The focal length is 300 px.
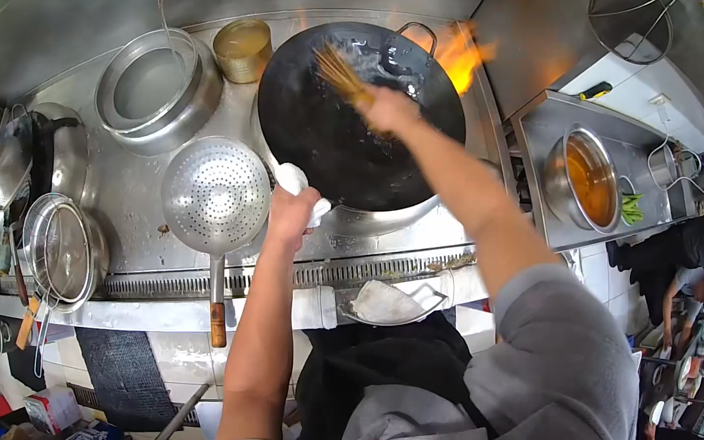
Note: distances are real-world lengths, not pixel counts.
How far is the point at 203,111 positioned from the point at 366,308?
631 millimetres

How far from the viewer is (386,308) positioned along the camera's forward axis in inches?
24.89

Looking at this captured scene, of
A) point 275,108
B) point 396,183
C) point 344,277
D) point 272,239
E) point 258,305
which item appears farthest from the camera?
point 344,277

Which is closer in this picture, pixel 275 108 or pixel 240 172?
pixel 275 108

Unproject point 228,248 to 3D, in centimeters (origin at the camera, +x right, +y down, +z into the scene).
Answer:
(-26.9, 6.1, 61.1)

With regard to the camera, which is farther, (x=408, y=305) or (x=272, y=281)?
(x=408, y=305)

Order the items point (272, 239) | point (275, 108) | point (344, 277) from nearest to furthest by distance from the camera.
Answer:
1. point (272, 239)
2. point (275, 108)
3. point (344, 277)

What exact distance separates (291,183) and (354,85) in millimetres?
284

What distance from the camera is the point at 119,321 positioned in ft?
1.822

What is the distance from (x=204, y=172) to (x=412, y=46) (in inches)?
22.80

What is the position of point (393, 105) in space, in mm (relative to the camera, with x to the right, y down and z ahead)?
(74, -200, 491)

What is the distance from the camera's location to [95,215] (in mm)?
638

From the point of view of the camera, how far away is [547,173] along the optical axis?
2.142 feet

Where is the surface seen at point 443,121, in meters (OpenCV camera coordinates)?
(0.209, -0.223, 0.631)

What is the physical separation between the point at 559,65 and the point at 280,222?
31.16 inches

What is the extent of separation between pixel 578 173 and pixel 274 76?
80.8cm

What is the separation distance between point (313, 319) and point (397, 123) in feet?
1.434

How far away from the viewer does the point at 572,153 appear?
0.675 meters

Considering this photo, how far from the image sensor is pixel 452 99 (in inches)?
24.20

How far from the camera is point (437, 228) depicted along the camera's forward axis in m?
1.391

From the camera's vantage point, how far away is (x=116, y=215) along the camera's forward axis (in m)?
0.646

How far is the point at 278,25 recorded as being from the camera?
0.779 m
